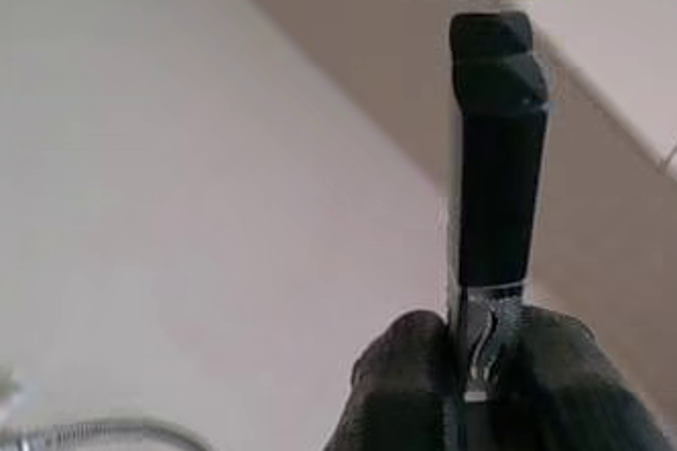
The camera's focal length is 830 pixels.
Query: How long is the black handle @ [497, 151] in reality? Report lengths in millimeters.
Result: It's 28 millimeters long.
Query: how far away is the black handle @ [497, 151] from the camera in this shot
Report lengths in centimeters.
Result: Roughly 7.6 centimeters from the viewpoint.
